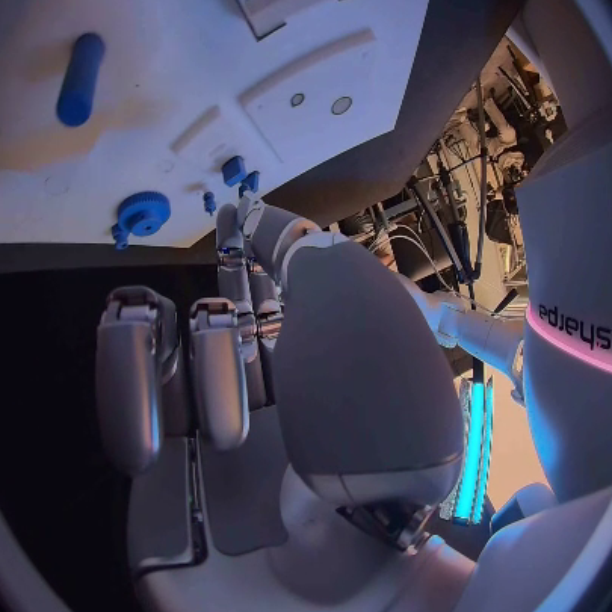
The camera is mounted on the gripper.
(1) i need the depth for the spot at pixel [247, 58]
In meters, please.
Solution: Approx. 0.089 m.
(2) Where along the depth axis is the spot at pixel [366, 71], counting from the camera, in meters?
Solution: Approx. 0.125 m.
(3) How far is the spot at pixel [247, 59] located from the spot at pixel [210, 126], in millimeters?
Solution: Approx. 54 mm.
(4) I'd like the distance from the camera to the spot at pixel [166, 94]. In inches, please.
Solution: Approx. 3.3 in.
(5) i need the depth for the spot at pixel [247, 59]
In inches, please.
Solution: Approx. 3.5 in.
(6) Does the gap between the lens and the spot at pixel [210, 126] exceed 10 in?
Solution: No.
